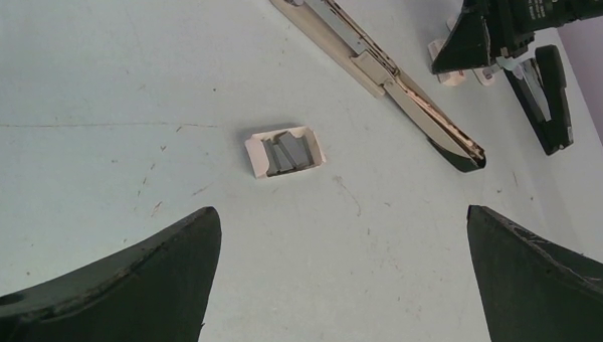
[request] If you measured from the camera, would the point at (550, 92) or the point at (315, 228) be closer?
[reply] The closer one is the point at (315, 228).
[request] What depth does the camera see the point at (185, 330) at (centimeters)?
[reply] Estimated at 12.1 centimeters.
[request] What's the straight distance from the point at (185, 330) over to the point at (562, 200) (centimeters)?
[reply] Close to 59.8 centimeters.
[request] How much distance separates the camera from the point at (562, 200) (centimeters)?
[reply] Estimated at 56.9 centimeters.
